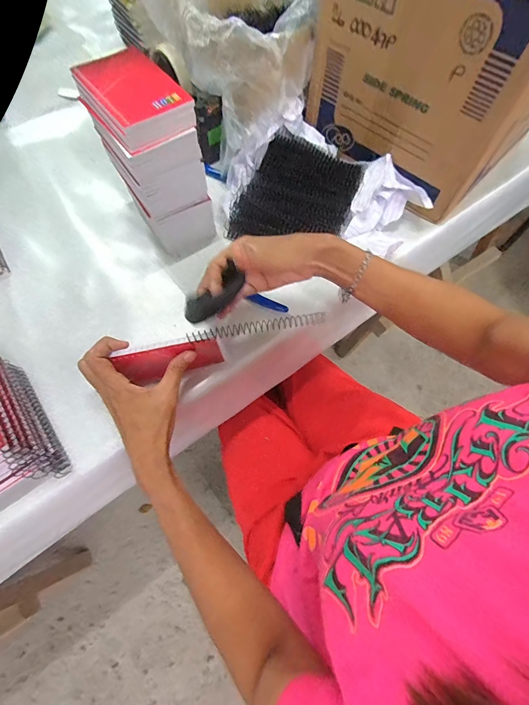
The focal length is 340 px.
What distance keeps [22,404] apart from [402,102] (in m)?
0.581

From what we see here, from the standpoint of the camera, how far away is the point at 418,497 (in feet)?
0.781

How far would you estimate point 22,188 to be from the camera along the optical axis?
535 mm

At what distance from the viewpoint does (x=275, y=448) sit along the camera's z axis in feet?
1.819

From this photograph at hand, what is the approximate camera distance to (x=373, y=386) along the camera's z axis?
1.231 m

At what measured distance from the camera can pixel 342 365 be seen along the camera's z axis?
126.0 centimetres

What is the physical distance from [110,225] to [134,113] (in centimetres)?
20.1

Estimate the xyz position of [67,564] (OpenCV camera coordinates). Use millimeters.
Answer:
(-538, 579, 919)

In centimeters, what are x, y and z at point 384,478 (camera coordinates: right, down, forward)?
(10.1, 10.6, 28.3)

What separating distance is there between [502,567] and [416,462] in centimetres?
12.3

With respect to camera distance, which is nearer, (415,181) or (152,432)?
(152,432)

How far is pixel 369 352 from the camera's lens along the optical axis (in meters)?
1.241

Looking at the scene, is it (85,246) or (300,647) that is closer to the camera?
(300,647)

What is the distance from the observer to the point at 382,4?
1.238 feet

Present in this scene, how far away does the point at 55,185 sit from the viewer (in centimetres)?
53.4

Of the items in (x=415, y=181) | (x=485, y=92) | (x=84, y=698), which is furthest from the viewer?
(x=84, y=698)

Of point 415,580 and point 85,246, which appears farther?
point 85,246

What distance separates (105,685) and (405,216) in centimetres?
125.3

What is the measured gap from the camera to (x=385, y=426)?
0.529 metres

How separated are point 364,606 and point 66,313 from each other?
1.493 feet

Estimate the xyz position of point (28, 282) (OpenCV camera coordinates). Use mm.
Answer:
(-327, -97, 465)

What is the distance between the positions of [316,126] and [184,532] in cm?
59.6

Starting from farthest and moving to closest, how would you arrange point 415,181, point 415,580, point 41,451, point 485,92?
point 415,181 > point 485,92 > point 41,451 > point 415,580
